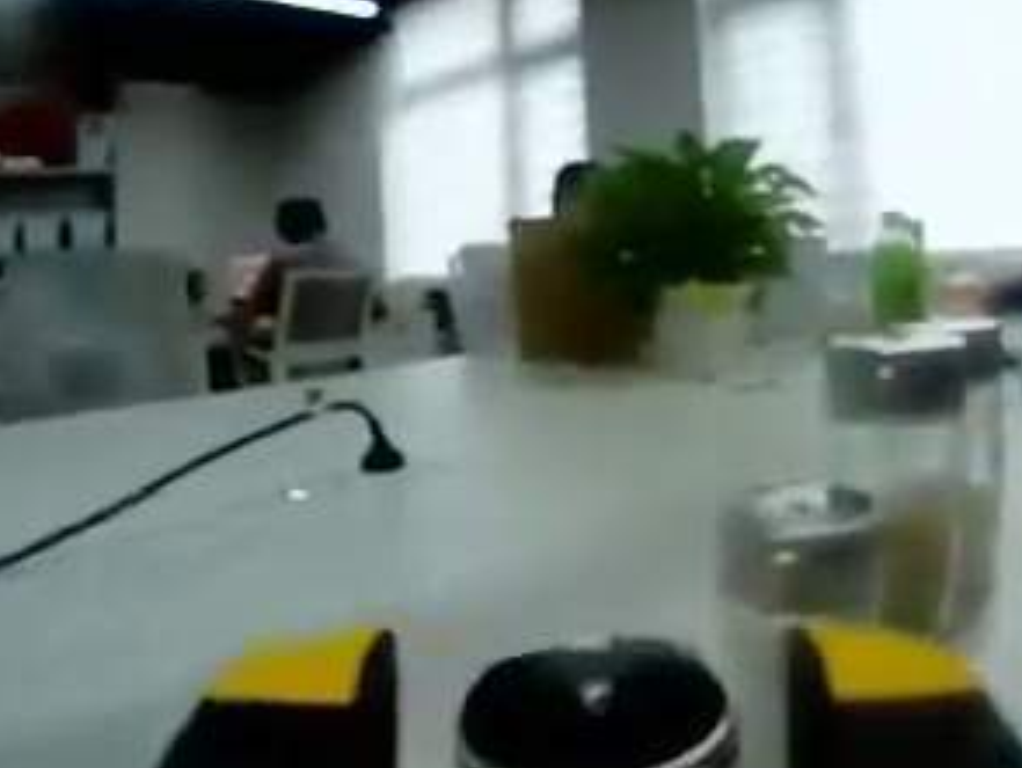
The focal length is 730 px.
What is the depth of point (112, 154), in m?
4.072
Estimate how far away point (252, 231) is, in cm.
494.4
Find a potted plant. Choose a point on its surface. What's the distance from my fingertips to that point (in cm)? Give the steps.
Where the fingertips would meet: pixel (583, 595), depth ≈ 12.4 cm
Potted plant: pixel (690, 220), depth ≈ 106.2 cm
Ahead = object depth - fingertip depth = 106.2 - 12.4 = 93.8 cm
Right of the fingertips ≈ 13.8 cm
Down from the fingertips ≈ -18.9 cm
Straight-line distance = sqrt(ahead^2 + right^2 + down^2) = sqrt(93.8^2 + 13.8^2 + (-18.9)^2) = 96.7 cm
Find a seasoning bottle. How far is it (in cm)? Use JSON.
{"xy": [596, 741], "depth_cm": 9.1}
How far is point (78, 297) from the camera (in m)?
1.211
